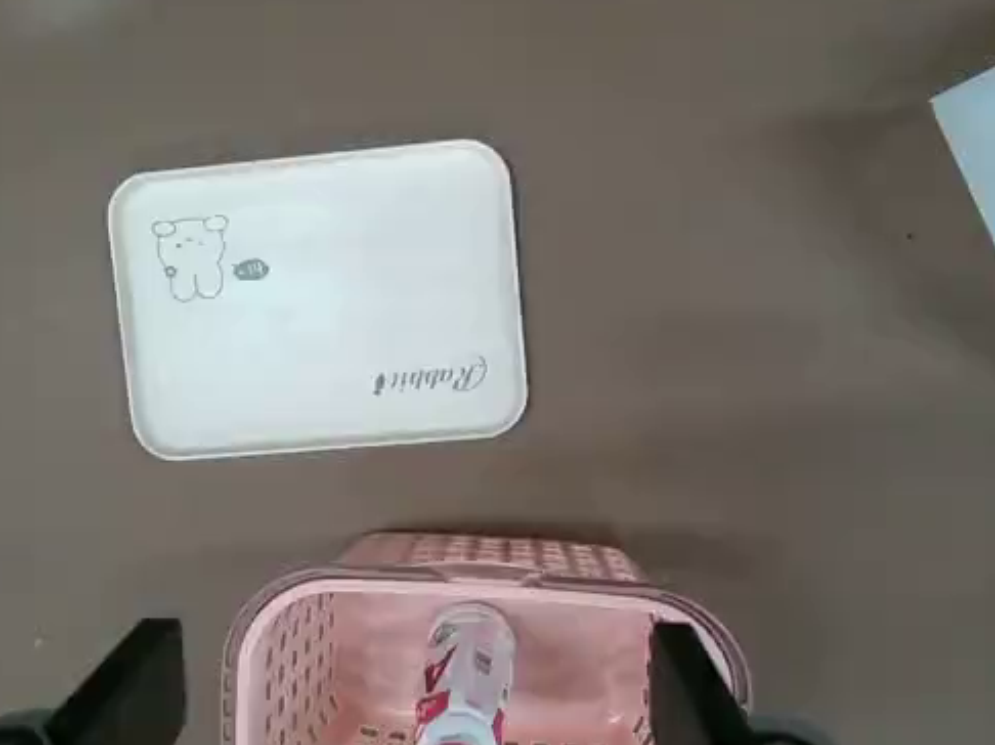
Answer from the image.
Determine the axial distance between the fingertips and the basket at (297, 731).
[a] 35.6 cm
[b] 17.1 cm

[a]

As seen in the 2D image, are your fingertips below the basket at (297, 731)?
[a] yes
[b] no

[b]

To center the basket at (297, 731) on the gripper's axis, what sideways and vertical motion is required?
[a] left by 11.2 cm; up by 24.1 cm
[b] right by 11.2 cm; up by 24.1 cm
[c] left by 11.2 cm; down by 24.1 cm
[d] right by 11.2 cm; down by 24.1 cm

[c]

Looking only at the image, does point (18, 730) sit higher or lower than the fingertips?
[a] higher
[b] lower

[b]

